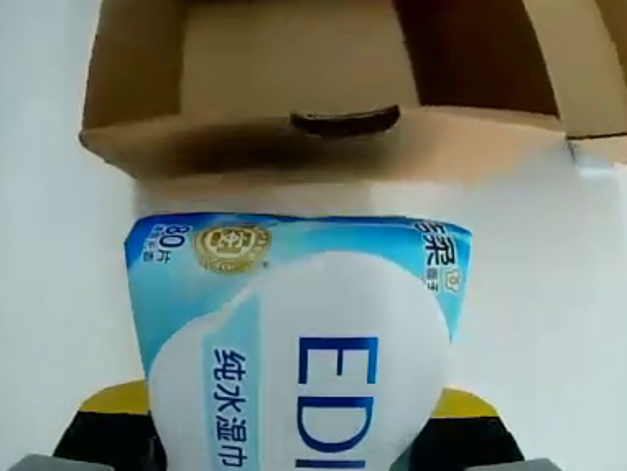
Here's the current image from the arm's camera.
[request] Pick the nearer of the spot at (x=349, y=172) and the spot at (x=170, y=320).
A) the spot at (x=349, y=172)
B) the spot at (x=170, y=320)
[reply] B) the spot at (x=170, y=320)
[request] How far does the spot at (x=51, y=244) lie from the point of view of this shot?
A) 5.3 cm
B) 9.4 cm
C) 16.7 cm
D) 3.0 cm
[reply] C) 16.7 cm
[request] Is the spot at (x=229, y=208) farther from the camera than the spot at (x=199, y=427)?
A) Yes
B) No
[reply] A) Yes
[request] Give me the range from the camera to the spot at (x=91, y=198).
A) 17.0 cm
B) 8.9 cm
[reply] A) 17.0 cm
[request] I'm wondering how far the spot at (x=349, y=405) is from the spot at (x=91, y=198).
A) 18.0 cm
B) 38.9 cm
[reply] A) 18.0 cm
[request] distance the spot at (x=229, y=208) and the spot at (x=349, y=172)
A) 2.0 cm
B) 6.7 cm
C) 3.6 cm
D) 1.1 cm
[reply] B) 6.7 cm
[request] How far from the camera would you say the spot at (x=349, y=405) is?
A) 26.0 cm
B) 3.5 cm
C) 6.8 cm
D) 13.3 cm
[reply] C) 6.8 cm
